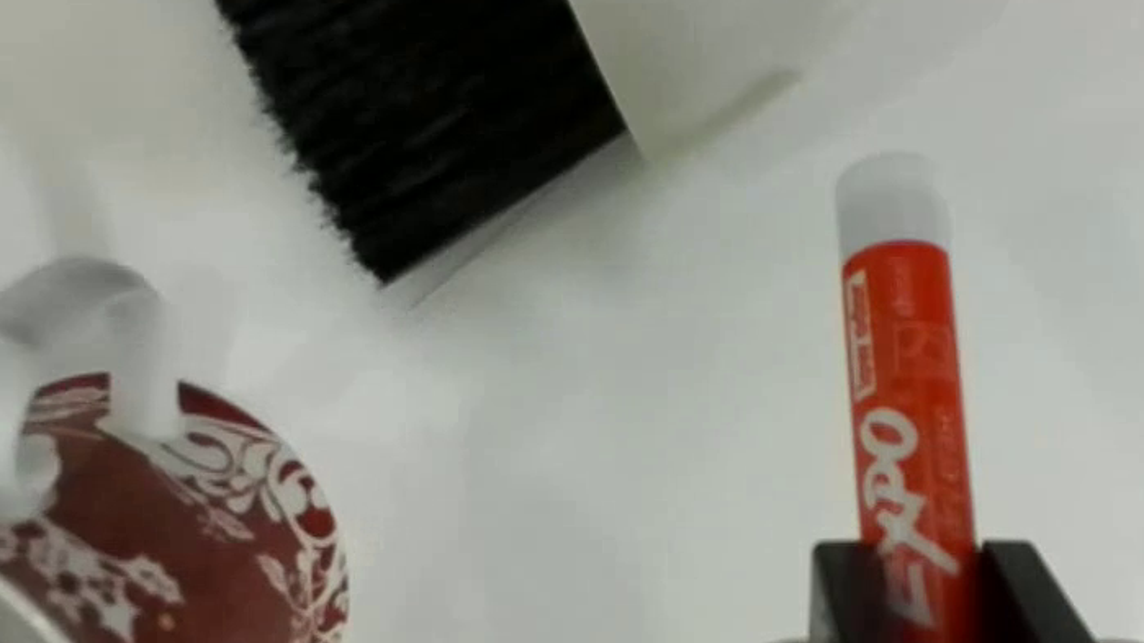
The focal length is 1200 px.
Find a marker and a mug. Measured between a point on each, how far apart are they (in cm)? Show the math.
Marker: pixel (910, 408), depth ≈ 17.3 cm
Mug: pixel (202, 586), depth ≈ 21.6 cm
Gap in the image plane ≈ 12.4 cm
Depth gap = 21.6 - 17.3 = 4.3 cm
Total distance = √(gap in the image plane² + depth gap²) = √(12.4² + 4.3²) = 13.1 cm
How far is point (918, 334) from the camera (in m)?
0.177
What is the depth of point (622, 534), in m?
0.265
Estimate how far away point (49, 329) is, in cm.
17.7
